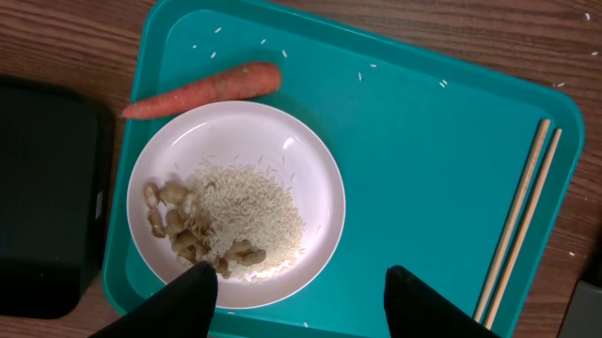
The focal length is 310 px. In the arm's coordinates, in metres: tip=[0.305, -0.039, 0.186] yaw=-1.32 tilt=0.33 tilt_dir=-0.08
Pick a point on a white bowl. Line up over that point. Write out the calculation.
White bowl: pixel (224, 130)
Spot straight below the gripper: (278, 178)
Gap right in the image ≈ -0.047 m
Gap up in the image ≈ 0.043 m
Image right, in the arm's axes = (cos(yaw), sin(yaw)) = (cos(-1.32), sin(-1.32)) = (0.248, -0.969)
Image up, in the arm's axes = (-sin(yaw), cos(yaw)) = (0.969, 0.248)
Move = gap right × image right + gap up × image up = -0.047 × (0.248, -0.969) + 0.043 × (0.969, 0.248) = (0.030, 0.056) m
Goal = tip + move = (0.305, -0.039) + (0.030, 0.056) = (0.335, 0.017) m
Distance to move = √(0.030² + 0.056²) = 0.064 m
Lined up to begin with (within 0.02 m)? 0.064 ≥ 0.02, so no
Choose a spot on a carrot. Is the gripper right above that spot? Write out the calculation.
Carrot: pixel (249, 81)
Spot straight below the gripper: (278, 178)
Gap right in the image ≈ -0.024 m
Gap up in the image ≈ 0.081 m
Image right, in the arm's axes = (cos(yaw), sin(yaw)) = (cos(-1.32), sin(-1.32)) = (0.248, -0.969)
Image up, in the arm's axes = (-sin(yaw), cos(yaw)) = (0.969, 0.248)
Move = gap right × image right + gap up × image up = -0.024 × (0.248, -0.969) + 0.081 × (0.969, 0.248) = (0.073, 0.043) m
Goal = tip + move = (0.305, -0.039) + (0.073, 0.043) = (0.378, 0.004) m
Distance to move = √(0.073² + 0.043²) = 0.085 m
Lined up (within 0.02 m)? 0.085 ≥ 0.02, so no
